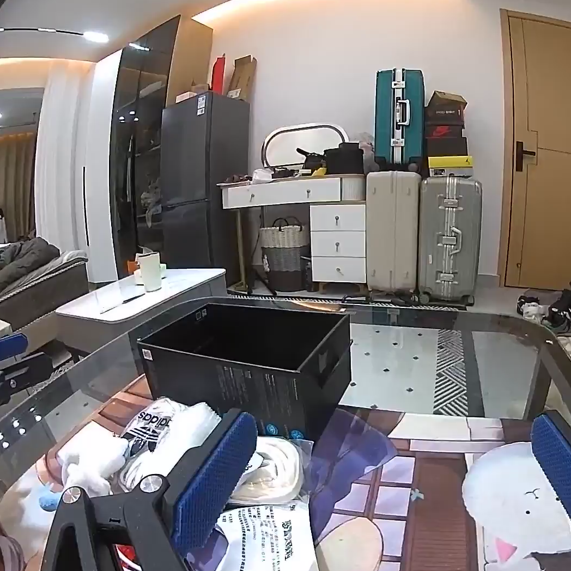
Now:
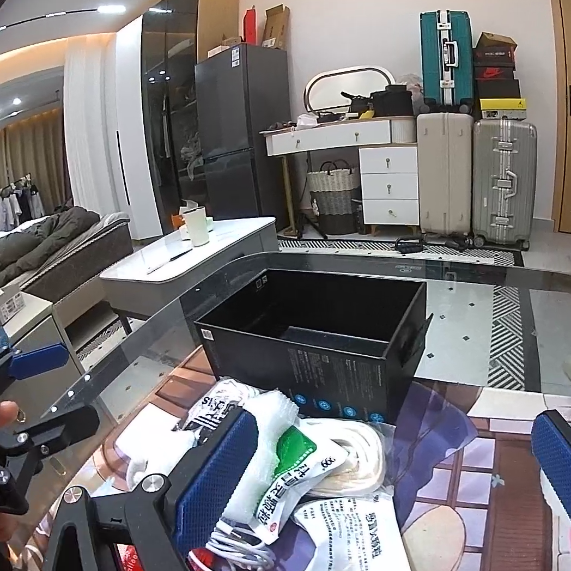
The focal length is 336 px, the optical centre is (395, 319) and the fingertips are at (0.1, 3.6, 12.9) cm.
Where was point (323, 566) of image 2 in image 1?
[236, 564]
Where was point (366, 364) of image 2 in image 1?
[284, 378]
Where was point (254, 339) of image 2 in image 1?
[187, 357]
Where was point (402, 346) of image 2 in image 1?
[321, 370]
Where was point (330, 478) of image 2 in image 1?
[247, 485]
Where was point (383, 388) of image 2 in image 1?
[300, 403]
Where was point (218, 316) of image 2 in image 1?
[159, 340]
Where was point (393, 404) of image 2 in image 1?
[314, 425]
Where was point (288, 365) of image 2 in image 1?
[216, 383]
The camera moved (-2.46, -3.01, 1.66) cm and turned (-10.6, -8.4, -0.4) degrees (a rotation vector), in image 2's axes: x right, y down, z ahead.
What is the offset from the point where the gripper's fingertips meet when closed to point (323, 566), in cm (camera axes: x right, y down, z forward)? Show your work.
In image 1: (236, 564)
Lens distortion: large, but it has little effect on this depth
Corrected for the turn = (236, 564) rotated by (10.6, 8.4, 0.4) degrees = (304, 469)
Disparity in y = 469 - 566 = -97 px
Pixels from centre = 469 - 319 = 150 px
Depth = (focal length * move down - pixels from centre * move ahead) / disparity = (336 * (-3.01) - 150 * 1.66) / (-97) = (-1011.36 - 249) / (-97) = -1260.36 / (-97) = 13.0 cm
Right of the camera ~ -3.5 cm
Down from the camera ~ 12.2 cm
Offset = (right, down, depth) - fingertips = (-3.5, 12.2, 13.0) - (0.1, 3.6, 12.9) = (-3.6, 8.6, 0.1) cm
Between the fingers? no
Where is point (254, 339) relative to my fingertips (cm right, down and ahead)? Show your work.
In image 1: (187, 357)
Lens distortion: too large to triangulate
Depth by eye ~ 23.2 cm
Right of the camera ~ -10.4 cm
Down from the camera ~ 1.5 cm
Offset = (right, down, depth) - fingertips = (-10.4, 1.5, 23.2) - (0.1, 3.6, 12.9) = (-10.5, -2.1, 10.3) cm
Between the fingers? no
